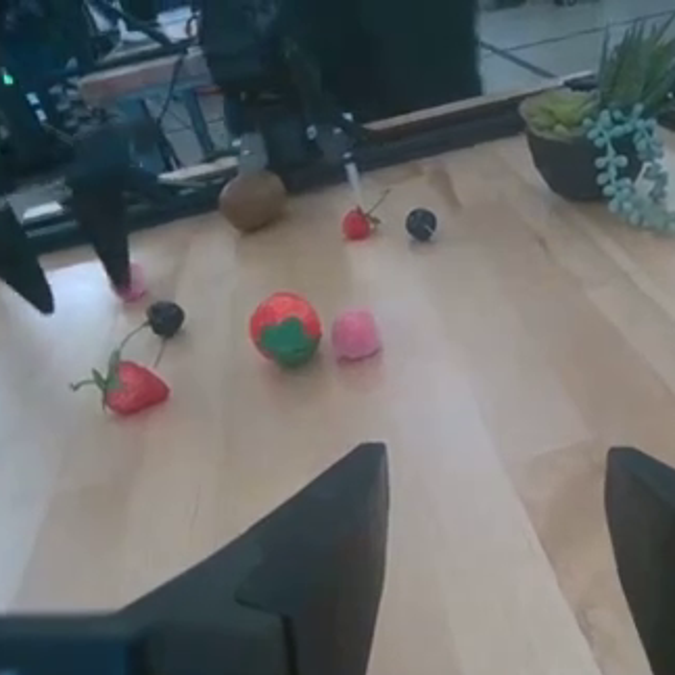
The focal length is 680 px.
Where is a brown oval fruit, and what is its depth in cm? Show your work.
Location: (253, 199)
Opposite edges: (230, 222), (276, 176)
Size in pixels = sqrt((276 - 230)^2 + (222 - 176)^2) = 65 px
True size ≈ 5.9 cm
Distance from the camera = focal length * true size / size in pixels = 680 * 5.9 / 65 = 61.7 cm
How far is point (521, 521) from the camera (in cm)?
28.4
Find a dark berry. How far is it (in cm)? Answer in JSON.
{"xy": [421, 226], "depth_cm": 52.9}
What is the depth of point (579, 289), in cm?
43.1
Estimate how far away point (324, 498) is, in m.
0.085
